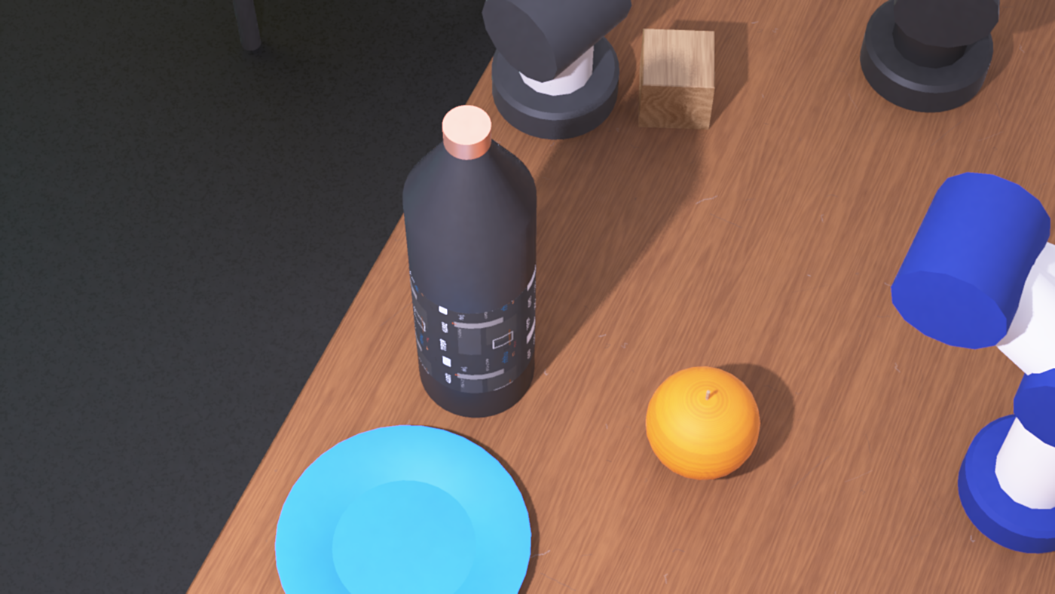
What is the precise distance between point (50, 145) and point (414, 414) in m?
1.319

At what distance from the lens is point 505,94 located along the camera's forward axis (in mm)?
1513

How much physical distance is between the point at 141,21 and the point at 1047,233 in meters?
1.765

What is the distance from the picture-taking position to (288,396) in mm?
2358

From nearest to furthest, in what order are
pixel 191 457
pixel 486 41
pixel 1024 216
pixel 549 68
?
pixel 1024 216 → pixel 549 68 → pixel 191 457 → pixel 486 41

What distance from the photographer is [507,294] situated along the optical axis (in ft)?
4.134

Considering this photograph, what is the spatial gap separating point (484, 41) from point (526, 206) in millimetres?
1473

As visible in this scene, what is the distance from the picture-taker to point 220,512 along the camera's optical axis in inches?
89.58

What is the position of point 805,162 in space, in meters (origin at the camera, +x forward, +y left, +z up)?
(1.521, -0.227, 0.109)

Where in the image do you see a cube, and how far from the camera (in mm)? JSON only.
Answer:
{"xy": [676, 78], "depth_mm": 1492}

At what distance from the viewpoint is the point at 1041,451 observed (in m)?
1.261

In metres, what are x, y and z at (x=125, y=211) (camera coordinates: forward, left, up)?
(2.500, 0.538, 0.114)

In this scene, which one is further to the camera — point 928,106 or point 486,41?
point 486,41

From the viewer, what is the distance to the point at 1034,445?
4.146 ft

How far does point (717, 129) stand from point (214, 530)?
39.19 inches

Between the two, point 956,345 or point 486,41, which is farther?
point 486,41

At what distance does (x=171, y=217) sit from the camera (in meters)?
2.495

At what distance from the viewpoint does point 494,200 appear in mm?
1187
